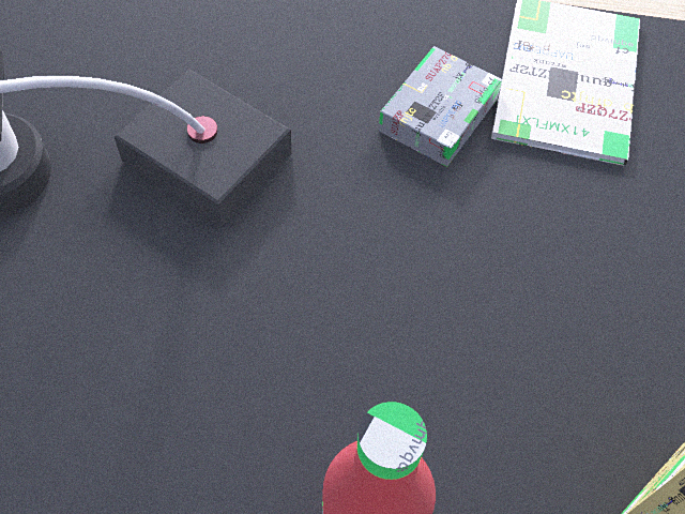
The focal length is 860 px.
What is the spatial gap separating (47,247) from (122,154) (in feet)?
0.322

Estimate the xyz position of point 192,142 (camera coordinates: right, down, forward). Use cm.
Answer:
(-12.2, -9.2, 69.7)

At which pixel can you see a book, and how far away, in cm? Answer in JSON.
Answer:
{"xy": [568, 81], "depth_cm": 77.6}

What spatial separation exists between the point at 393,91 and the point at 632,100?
213 mm

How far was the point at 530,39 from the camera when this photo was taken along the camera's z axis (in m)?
0.802

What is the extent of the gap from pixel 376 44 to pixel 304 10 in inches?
3.16

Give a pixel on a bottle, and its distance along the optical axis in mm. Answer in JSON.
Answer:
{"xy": [382, 467], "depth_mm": 371}

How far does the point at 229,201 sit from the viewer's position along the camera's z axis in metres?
0.684

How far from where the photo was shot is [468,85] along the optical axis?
74.8 centimetres

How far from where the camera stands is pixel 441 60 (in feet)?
2.499

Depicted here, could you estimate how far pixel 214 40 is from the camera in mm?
803

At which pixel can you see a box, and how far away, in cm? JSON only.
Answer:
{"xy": [439, 105], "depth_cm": 73.6}

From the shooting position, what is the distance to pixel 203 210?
697 millimetres

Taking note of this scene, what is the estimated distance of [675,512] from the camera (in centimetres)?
49.9

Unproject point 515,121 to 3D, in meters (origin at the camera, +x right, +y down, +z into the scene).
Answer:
(0.151, -0.118, 0.752)

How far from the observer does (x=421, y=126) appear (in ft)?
2.373

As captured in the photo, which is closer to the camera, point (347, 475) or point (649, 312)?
point (347, 475)

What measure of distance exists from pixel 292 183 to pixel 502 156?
0.183m
